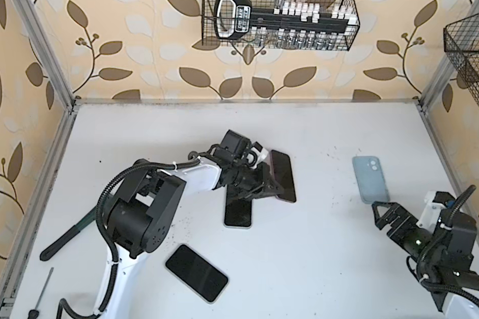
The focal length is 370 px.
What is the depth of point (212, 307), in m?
0.831
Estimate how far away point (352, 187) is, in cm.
103.2
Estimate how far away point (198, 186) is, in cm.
71.1
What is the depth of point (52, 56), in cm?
112.0
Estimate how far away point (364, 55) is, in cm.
112.6
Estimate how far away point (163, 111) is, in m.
1.215
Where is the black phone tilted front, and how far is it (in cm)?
(185, 263), 88.1 cm
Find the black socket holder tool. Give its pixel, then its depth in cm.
(234, 18), 85.2 cm
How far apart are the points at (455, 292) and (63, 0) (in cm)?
106.9
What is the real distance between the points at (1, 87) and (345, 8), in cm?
83.7
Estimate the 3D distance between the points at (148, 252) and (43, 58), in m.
0.794
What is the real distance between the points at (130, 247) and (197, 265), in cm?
33.1
